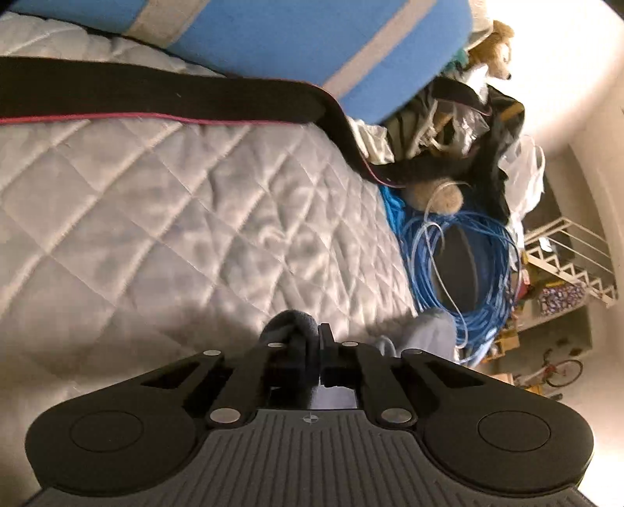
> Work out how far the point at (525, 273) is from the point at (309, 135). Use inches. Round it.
It comes to 148 in.
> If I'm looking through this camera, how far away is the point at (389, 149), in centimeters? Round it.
The camera is 44 cm from the point at (389, 149).
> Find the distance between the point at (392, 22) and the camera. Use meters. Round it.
I'd estimate 0.24 m.
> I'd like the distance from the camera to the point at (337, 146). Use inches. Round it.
Looks like 14 in.
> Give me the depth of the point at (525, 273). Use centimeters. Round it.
290 cm.
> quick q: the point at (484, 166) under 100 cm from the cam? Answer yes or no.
yes
